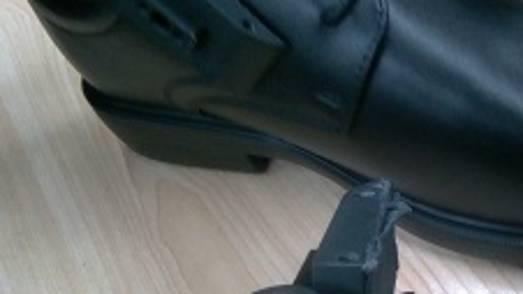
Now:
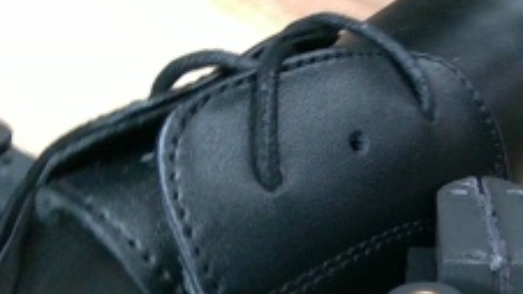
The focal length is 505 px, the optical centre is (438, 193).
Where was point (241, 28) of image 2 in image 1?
hidden
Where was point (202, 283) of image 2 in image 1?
moved
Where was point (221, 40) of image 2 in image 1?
hidden
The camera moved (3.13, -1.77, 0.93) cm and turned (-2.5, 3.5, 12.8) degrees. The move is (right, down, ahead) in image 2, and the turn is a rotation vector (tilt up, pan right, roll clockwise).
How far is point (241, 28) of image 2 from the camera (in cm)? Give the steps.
Match in image 1: hidden, so can't triangulate
Estimated depth ~ 25.4 cm
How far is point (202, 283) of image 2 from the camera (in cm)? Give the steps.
Match in image 1: it moved, so can't triangulate
Estimated depth ~ 8.7 cm
